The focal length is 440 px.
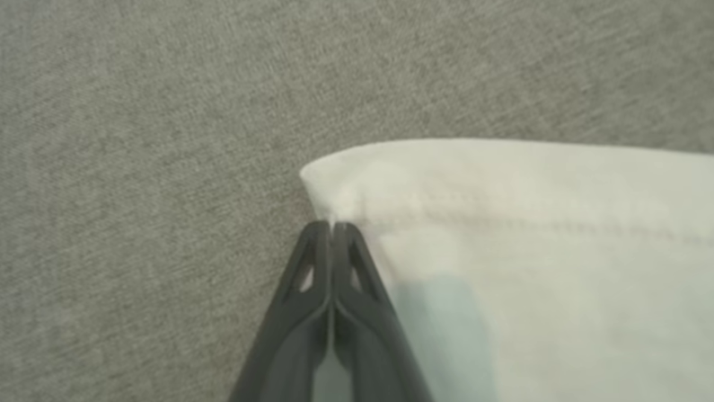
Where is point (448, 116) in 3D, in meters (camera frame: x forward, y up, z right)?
(0.100, 0.019, 0.020)

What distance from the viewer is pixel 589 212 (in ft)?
0.31

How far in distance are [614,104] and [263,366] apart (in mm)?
90

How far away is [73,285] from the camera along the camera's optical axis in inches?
3.72

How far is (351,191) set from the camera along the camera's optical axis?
0.10 m

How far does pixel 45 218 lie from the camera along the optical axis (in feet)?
0.33

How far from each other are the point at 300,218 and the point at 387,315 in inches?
1.21

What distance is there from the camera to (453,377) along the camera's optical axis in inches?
3.39

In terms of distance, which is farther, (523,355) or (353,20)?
(353,20)

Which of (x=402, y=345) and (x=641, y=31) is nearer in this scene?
(x=402, y=345)

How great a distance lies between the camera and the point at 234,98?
4.16 inches

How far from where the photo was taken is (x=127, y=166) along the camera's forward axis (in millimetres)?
102

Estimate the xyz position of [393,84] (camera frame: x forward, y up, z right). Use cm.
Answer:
(10.4, 2.7, 0.8)

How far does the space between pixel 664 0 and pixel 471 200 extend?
66 millimetres

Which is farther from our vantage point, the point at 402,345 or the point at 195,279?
the point at 195,279

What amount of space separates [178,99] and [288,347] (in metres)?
0.07

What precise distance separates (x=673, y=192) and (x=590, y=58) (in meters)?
0.03

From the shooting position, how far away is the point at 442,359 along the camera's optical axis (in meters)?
0.09

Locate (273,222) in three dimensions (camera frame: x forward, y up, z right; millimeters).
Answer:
(96, -5, -18)

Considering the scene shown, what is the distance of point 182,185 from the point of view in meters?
0.10

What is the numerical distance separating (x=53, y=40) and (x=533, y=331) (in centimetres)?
14.2
